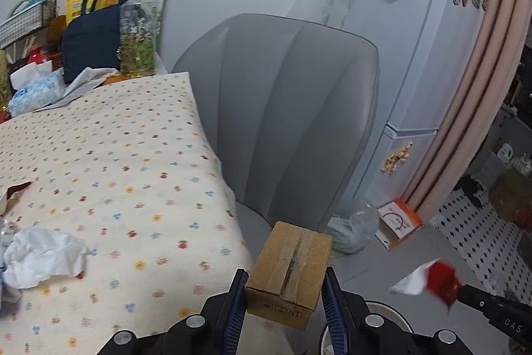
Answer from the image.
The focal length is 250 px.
Measure the width of the small cardboard box at (286, 277) from the image. Report lengths in mm.
31
I want to know how far the small cardboard box at (286, 277) is from the camera. Report lengths in mm.
104
